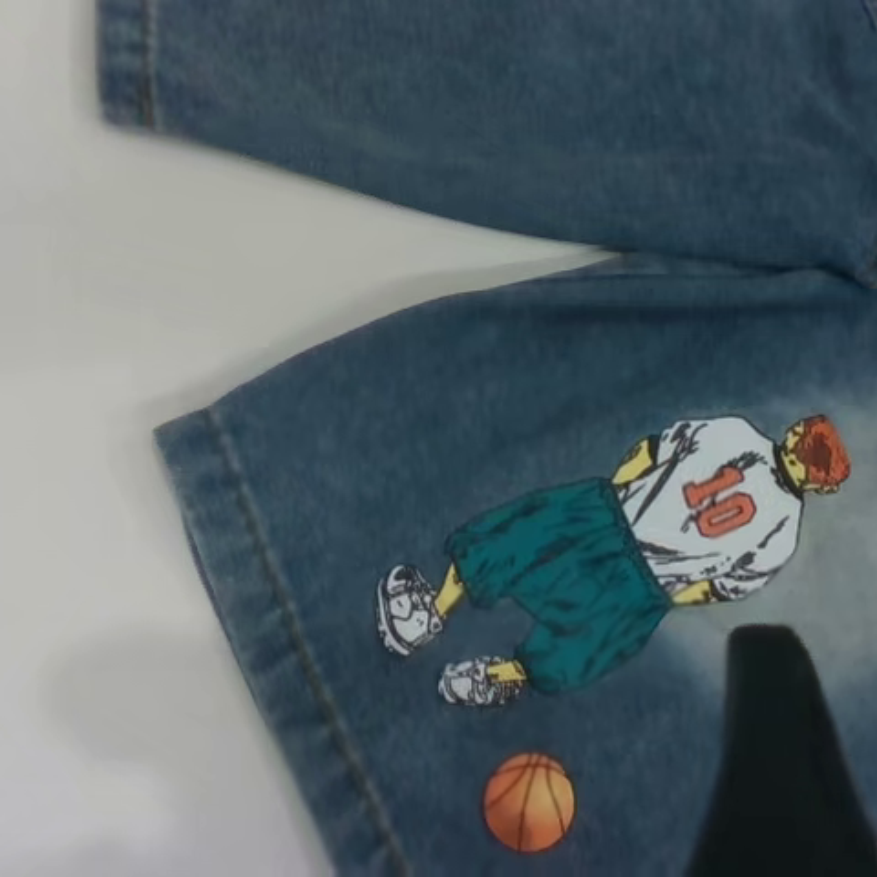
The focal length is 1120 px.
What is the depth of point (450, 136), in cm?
34.4
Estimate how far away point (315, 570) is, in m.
0.307
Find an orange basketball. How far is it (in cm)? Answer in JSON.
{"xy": [528, 790], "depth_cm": 30.4}
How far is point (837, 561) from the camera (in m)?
0.336
